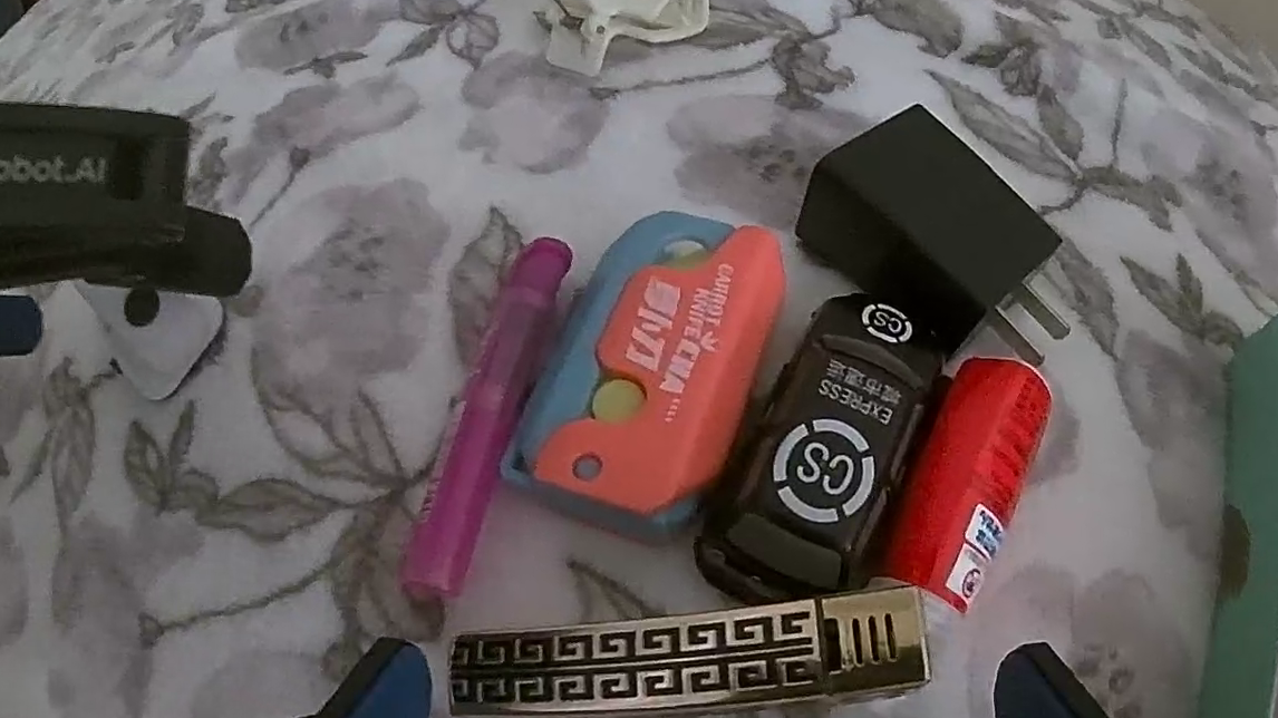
<question>If the metal lighter at (683,667) is dragged toward the black plug adapter at (930,226), which side of the metal lighter at (683,667) trails, left or right?</question>
<answer>left</answer>
<question>If someone blew on the black plug adapter at (930,226) from the side facing the middle of the photo, which way would it drift in the image, right or left?</question>
<answer>right</answer>
